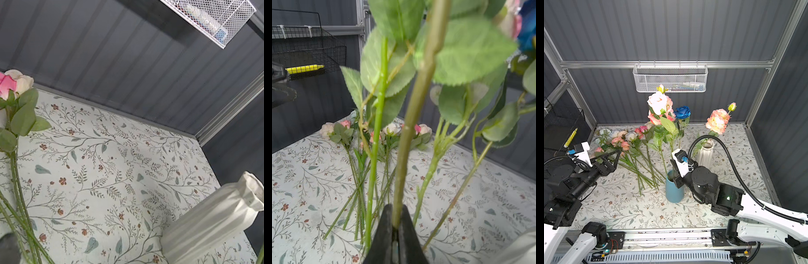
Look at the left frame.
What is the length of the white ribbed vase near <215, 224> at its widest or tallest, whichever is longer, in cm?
~24.8 cm.
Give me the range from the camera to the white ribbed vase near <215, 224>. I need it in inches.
~18.6 in.
